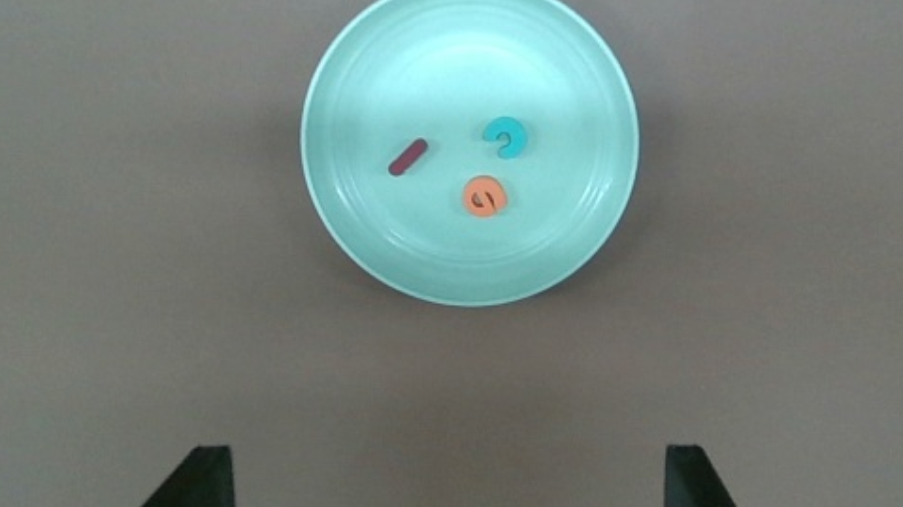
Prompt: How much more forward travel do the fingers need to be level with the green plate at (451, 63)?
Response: 28.4 centimeters

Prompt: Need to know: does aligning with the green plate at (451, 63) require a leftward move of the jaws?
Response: yes

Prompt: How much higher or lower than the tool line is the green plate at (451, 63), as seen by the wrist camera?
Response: up: 11.1 centimeters

